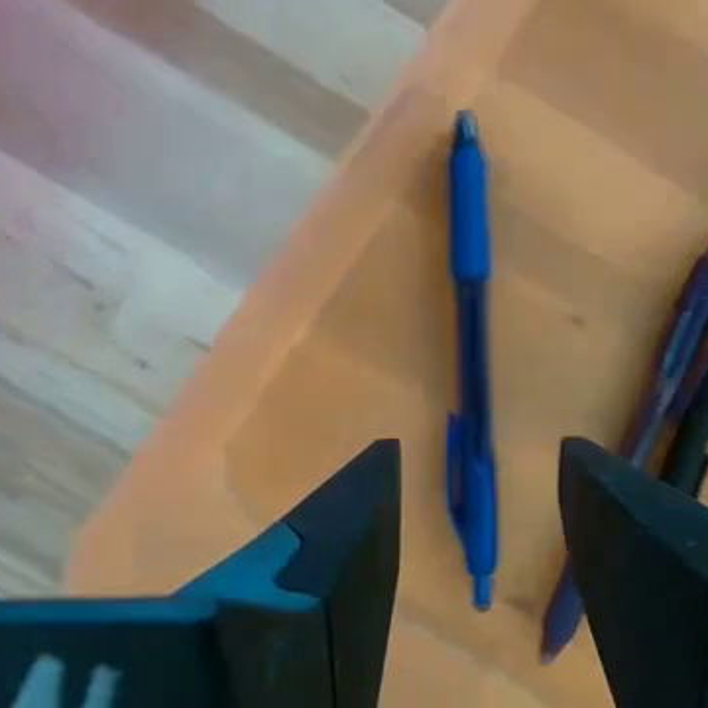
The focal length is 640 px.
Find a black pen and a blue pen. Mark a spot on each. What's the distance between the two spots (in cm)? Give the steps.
Black pen: pixel (687, 459), depth: about 18.8 cm
Blue pen: pixel (469, 433), depth: about 18.7 cm
Difference across the image: about 6.5 cm
Depth difference = 18.8 - 18.7 = 0.1 cm
Distance = sqrt(difference across the image^2 + depth difference^2) = sqrt(6.5^2 + 0.1^2) = 6.5 cm
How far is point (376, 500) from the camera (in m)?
0.081
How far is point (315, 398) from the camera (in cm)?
19.0
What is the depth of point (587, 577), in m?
0.093
